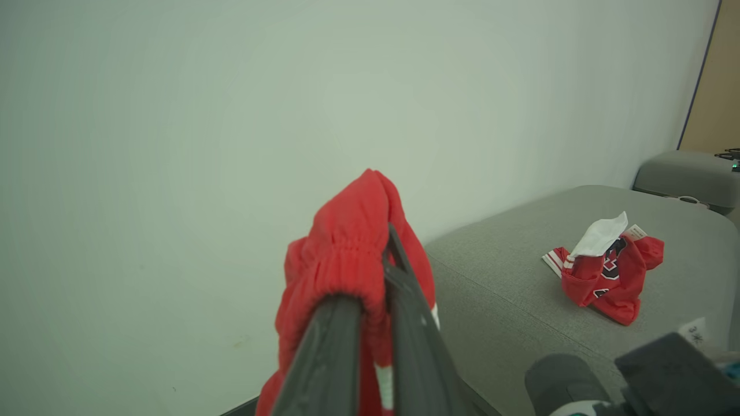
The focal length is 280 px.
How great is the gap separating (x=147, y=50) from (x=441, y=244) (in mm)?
631

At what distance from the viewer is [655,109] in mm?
1492

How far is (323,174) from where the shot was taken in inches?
21.10

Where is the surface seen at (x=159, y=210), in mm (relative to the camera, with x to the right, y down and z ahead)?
(-313, -17, 402)

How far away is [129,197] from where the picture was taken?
37.6 centimetres

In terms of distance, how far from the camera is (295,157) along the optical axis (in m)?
0.495

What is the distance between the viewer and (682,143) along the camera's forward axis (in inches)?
76.15

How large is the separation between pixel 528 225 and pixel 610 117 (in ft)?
3.017

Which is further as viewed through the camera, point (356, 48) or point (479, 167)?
point (479, 167)

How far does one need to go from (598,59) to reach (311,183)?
115.3 centimetres

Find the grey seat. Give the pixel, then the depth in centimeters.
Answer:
(509,278), 53.9 centimeters

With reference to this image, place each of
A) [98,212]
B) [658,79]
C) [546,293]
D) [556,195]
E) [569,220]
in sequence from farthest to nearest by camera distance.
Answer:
1. [658,79]
2. [556,195]
3. [569,220]
4. [546,293]
5. [98,212]

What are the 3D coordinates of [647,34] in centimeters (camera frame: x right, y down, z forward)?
(122.6, -83.7, 114.7)

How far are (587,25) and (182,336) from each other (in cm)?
139.0

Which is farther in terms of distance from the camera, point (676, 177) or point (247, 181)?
point (676, 177)

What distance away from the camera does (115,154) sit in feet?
1.157

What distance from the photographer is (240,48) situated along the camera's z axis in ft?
1.295

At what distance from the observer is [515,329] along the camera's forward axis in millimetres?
481
